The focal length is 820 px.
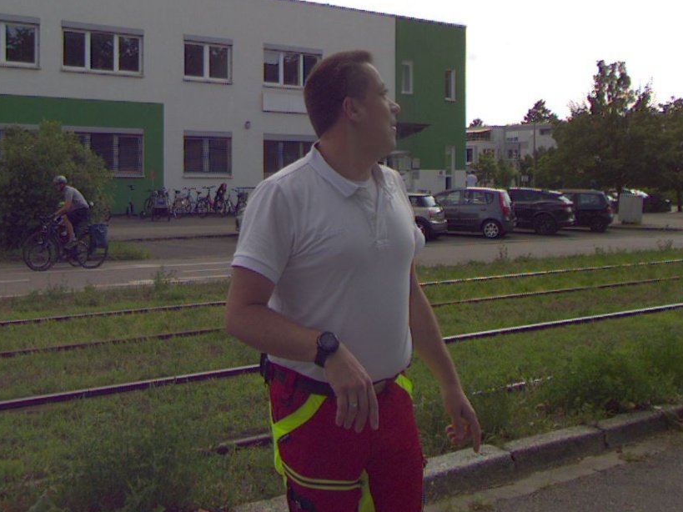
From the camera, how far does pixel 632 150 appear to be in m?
46.1

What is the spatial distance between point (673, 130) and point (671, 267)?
36.1 metres

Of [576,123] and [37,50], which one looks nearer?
[37,50]

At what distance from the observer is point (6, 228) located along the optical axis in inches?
679

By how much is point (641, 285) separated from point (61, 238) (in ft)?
32.0

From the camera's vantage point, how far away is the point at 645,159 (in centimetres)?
4622

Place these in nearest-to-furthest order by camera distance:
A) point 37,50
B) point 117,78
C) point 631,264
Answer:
point 631,264 → point 37,50 → point 117,78

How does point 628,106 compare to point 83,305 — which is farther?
point 628,106

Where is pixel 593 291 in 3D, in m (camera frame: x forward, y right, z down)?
(11.27, 3.09, 0.39)

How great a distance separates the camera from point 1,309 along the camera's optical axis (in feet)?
27.9

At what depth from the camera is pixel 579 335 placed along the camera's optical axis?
8.34 metres

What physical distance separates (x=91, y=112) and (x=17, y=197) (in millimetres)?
13386

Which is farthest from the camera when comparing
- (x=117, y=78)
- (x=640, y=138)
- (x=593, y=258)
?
(x=640, y=138)

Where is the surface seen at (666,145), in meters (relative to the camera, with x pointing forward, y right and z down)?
(47.22, 16.83, -5.81)

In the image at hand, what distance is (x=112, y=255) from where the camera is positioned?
51.9 ft

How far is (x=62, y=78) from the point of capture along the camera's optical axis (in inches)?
1138

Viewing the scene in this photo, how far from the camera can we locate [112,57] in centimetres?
3048

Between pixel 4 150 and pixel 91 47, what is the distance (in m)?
20.6

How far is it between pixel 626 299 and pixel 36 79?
23578 mm

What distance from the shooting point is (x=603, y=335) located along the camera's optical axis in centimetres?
830

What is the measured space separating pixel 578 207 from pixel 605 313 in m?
23.2

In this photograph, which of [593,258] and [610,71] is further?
[610,71]

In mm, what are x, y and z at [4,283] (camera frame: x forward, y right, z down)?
(11312, -4859, 424)
